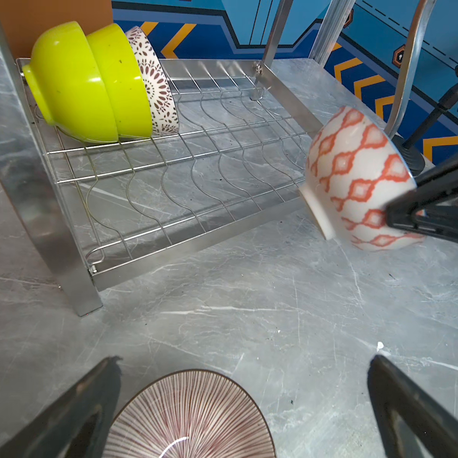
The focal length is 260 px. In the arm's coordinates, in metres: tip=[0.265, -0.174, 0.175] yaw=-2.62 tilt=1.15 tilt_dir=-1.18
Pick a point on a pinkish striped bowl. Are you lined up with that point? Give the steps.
Pinkish striped bowl: at (192, 416)
Going straight down, the gripper lands at: (197, 405)
Error right in the picture ≈ -0.003 m
Error up in the picture ≈ -0.007 m
Picture right, in the arm's axes = (cos(yaw), sin(yaw)) = (cos(-2.62), sin(-2.62)) = (-0.867, -0.498)
Picture up, in the arm's axes = (-sin(yaw), cos(yaw)) = (0.498, -0.867)
Move = error right × picture right + error up × picture up = -0.003 × (-0.867, -0.498) + (-0.007) × (0.498, -0.867) = (-0.001, 0.008) m
New position = tip + move = (0.265, -0.174) + (-0.001, 0.008) = (0.264, -0.166) m
Distance to move = √((-0.001)² + 0.008²) = 0.008 m
Lined up (within 0.02 m)? 0.008 < 0.02, so yes
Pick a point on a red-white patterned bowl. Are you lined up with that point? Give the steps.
Red-white patterned bowl: at (359, 178)
Going straight down, the gripper lands at: (197, 405)
Error right in the picture ≈ 0.072 m
Error up in the picture ≈ 0.104 m
Picture right, in the arm's axes = (cos(yaw), sin(yaw)) = (cos(-2.62), sin(-2.62)) = (-0.867, -0.498)
Picture up, in the arm's axes = (-sin(yaw), cos(yaw)) = (0.498, -0.867)
Move = error right × picture right + error up × picture up = 0.072 × (-0.867, -0.498) + 0.104 × (0.498, -0.867) = (-0.011, -0.126) m
New position = tip + move = (0.265, -0.174) + (-0.011, -0.126) = (0.254, -0.300) m
Distance to move = √((-0.011)² + (-0.126)²) = 0.126 m
Lined up (within 0.02 m)? 0.126 ≥ 0.02, so no
